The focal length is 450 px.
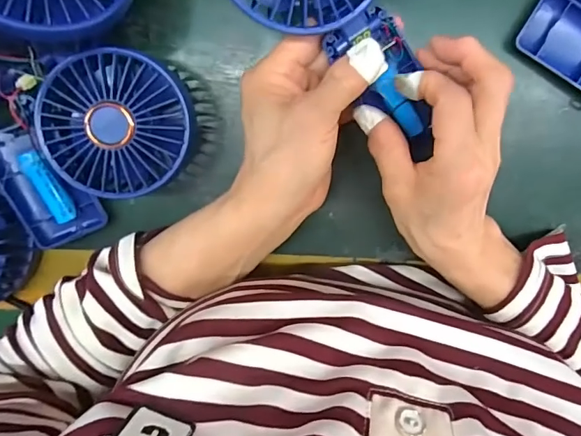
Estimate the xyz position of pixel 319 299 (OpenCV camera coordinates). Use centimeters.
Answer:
(1.6, 4.0, 23.2)

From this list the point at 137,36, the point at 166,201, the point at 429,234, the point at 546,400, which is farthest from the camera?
the point at 166,201

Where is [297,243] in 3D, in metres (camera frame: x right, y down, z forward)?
(0.008, 0.016, 0.323)

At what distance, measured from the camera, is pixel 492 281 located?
26.1cm

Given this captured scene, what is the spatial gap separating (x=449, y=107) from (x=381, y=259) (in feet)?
0.45

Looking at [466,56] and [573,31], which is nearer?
[466,56]

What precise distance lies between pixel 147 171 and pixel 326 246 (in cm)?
12.6

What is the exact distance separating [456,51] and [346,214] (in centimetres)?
13.6

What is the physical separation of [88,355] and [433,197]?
0.693 ft

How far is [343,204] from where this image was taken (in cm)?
31.8

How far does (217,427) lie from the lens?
0.19 metres

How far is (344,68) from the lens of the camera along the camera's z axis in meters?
0.23

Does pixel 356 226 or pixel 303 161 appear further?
pixel 356 226

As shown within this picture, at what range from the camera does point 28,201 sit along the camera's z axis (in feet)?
1.06

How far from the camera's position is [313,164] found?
0.771 ft

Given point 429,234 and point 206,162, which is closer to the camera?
point 429,234

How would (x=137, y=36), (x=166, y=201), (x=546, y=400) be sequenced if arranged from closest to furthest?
(x=546, y=400) < (x=137, y=36) < (x=166, y=201)

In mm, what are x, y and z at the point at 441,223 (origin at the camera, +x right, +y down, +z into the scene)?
(83, 2, 238)

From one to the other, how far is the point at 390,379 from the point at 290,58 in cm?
16.8

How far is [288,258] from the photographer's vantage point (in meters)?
0.32

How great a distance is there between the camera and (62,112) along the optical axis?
28.4 centimetres

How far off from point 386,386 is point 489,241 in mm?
117

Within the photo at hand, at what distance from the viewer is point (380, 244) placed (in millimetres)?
320
